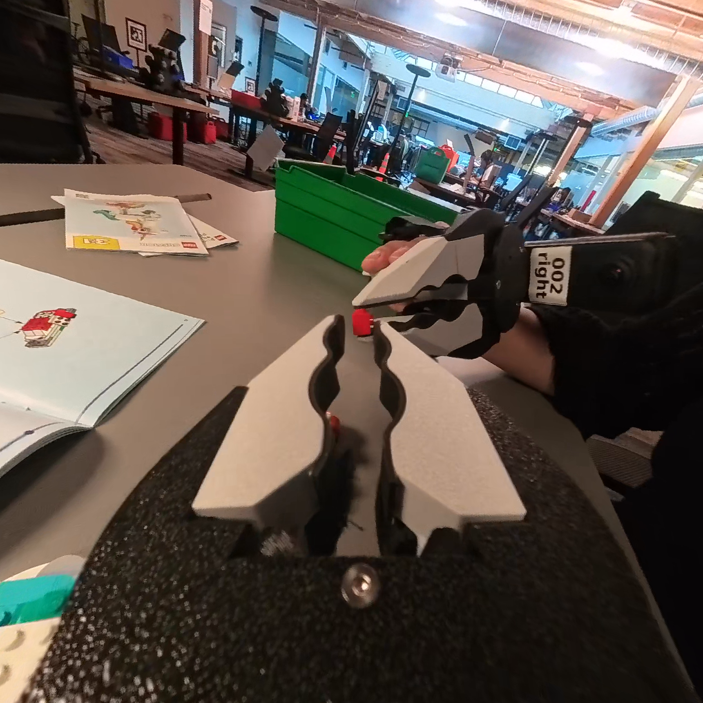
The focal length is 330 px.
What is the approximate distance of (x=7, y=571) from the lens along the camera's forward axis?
0.125m

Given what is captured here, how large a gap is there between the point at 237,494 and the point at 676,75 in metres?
6.934

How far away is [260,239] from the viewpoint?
0.491 m

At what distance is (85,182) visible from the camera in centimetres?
47.0

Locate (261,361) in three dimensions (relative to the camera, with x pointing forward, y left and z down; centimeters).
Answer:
(26.6, 7.2, 0.8)

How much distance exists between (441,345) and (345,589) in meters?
0.150

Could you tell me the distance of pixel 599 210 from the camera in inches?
187.24

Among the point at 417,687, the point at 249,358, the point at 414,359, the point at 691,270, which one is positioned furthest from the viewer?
the point at 691,270

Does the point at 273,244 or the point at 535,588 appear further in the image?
the point at 273,244

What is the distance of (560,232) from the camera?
4.380 metres

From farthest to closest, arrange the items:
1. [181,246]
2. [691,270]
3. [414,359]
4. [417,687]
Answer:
[691,270] → [181,246] → [414,359] → [417,687]

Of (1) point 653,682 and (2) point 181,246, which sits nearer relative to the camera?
(1) point 653,682

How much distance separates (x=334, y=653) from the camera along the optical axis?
0.042 meters

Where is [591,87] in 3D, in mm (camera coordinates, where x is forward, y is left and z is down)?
(4509, -3289, -3611)

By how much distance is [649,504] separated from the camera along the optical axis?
9.14 inches

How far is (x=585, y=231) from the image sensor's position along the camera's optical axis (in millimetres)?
3918

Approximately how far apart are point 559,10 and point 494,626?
244.45 inches

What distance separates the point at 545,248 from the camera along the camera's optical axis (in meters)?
0.225

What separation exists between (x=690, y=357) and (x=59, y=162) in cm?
243.8

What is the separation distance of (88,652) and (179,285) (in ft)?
1.061

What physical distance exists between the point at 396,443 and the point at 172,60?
384.4 cm

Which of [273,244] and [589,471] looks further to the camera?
[273,244]

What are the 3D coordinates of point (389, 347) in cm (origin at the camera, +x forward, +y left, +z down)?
(11.4, -1.3, -0.1)
